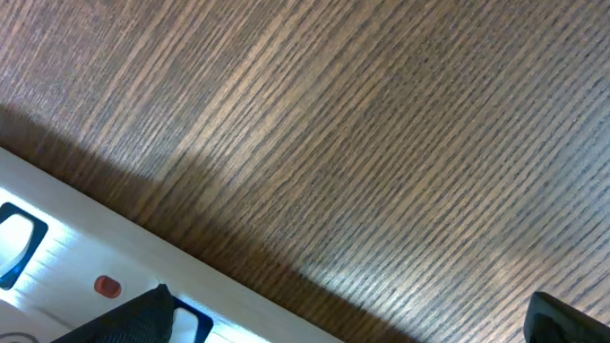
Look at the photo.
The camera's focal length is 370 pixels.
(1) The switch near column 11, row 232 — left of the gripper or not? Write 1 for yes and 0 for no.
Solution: 1
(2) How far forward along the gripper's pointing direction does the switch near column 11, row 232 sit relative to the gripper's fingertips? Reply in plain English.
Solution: 0.015 metres forward.
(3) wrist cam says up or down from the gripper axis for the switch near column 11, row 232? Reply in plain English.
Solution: Camera frame says up.
